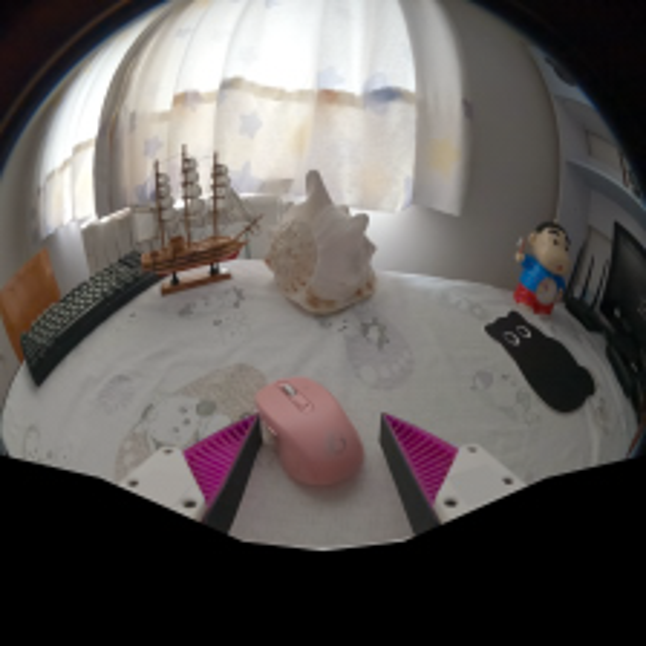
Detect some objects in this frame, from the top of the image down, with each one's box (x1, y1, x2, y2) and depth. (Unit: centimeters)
wooden model sailing ship: [141, 147, 260, 294], 34.0 cm
white conch shell: [265, 170, 375, 314], 33.1 cm
pink computer mouse: [257, 378, 363, 485], 16.4 cm

